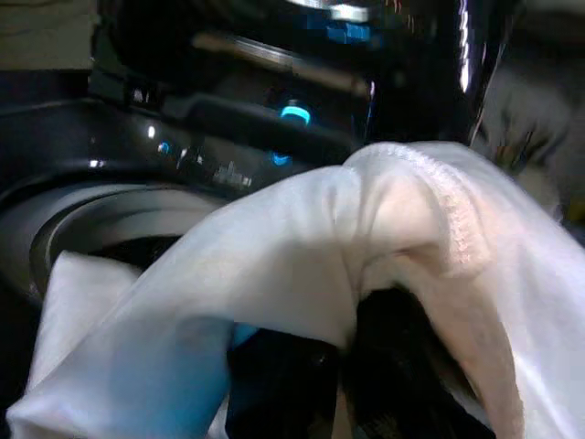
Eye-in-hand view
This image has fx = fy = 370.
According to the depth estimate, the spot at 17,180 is 396 millimeters from the camera.
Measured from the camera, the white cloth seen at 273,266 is 69 millimeters away.
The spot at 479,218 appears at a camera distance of 85 millimeters.
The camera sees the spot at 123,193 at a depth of 507 millimeters.
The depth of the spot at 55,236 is 413 millimeters.
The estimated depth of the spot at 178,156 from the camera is 521 millimeters.
